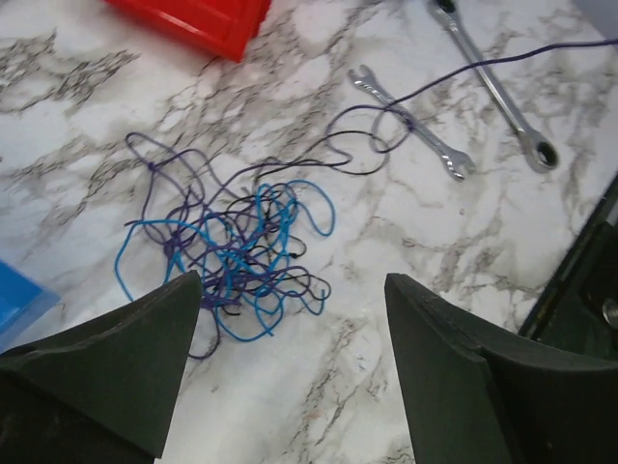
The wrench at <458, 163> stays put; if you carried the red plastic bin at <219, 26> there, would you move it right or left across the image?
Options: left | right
right
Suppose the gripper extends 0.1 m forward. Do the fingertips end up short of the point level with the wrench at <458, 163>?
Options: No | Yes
Yes
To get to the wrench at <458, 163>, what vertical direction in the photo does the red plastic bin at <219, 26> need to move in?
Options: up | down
down
